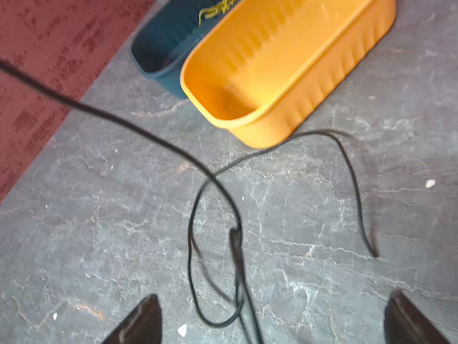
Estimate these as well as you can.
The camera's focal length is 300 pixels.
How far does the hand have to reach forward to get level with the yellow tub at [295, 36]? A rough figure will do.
0.35 m.
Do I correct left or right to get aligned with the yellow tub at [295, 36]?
Right.
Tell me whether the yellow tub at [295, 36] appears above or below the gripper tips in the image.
Above.
